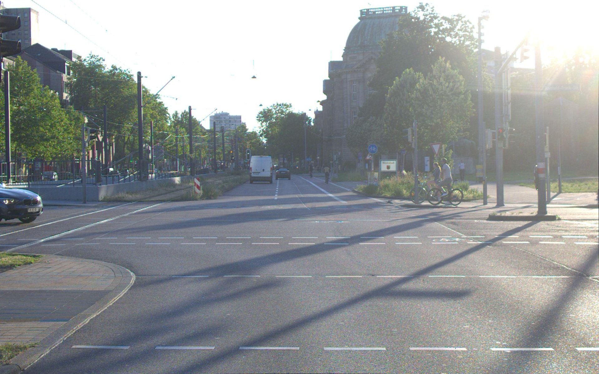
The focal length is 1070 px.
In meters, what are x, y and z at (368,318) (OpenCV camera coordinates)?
(0.72, 1.37, 10.91)

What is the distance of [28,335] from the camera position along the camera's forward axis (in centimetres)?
960

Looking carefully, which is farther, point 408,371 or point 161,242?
point 161,242

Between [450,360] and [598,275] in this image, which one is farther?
[598,275]

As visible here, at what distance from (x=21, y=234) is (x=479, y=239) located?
1047 cm

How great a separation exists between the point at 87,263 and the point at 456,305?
275 inches

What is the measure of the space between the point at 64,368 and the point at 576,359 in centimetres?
403

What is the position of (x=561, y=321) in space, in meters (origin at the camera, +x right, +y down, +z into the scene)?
(2.66, 1.38, 10.76)

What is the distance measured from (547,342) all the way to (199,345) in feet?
10.1

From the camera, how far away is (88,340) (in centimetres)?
931

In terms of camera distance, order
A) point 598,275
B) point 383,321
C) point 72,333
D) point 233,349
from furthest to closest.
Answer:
point 598,275
point 383,321
point 72,333
point 233,349

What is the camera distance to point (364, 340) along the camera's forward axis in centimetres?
954

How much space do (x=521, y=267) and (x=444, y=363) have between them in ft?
27.3

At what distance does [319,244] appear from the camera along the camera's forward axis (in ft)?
68.3

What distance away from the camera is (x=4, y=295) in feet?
41.4

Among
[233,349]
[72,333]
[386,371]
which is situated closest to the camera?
[386,371]

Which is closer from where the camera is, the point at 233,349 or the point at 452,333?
the point at 233,349

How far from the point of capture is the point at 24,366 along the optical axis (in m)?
7.97

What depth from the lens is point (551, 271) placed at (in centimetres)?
1584

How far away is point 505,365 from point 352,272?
724 centimetres

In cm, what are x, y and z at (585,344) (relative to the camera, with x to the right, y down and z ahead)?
(249, 139, 924)

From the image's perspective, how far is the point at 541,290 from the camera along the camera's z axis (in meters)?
13.7

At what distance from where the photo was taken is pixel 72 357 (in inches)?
338
